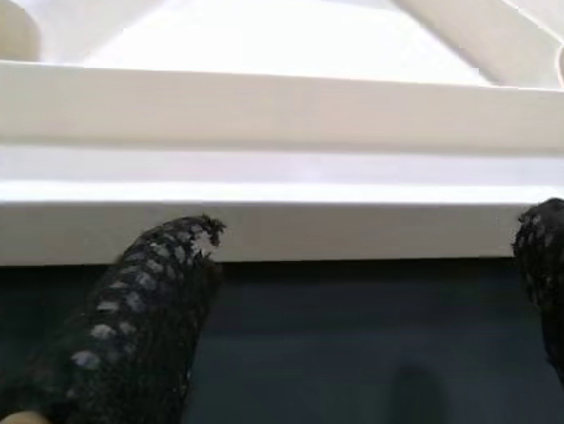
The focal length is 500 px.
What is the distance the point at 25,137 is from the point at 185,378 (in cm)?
11.2

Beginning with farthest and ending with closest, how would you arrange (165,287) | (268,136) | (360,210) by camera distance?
(268,136) → (360,210) → (165,287)

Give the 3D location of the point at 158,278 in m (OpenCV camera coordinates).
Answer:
(-0.018, 0.010, 0.076)

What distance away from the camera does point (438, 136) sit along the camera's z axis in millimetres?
176

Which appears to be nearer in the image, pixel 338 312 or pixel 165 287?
pixel 165 287

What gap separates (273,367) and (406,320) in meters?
0.04

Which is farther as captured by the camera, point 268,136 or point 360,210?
point 268,136

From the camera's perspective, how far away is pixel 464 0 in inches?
8.47

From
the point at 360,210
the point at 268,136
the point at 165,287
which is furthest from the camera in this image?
the point at 268,136

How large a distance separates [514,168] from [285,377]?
0.380ft

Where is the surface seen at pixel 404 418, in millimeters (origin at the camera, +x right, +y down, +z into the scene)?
(32, 55, 132)

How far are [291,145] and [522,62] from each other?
11.2cm

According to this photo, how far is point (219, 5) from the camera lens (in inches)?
8.47

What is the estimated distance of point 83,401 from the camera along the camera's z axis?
56 mm

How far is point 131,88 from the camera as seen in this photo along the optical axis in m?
0.15

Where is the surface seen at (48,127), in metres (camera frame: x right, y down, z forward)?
(-0.071, -0.026, 0.158)

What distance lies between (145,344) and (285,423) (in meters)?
0.07

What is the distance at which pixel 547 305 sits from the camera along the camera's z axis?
0.270 ft

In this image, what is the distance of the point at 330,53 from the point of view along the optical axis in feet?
0.68

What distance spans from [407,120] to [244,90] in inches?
2.24

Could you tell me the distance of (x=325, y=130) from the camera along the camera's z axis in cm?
16.9

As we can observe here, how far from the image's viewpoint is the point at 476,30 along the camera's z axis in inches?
8.46

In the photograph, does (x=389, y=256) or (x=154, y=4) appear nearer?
(x=389, y=256)
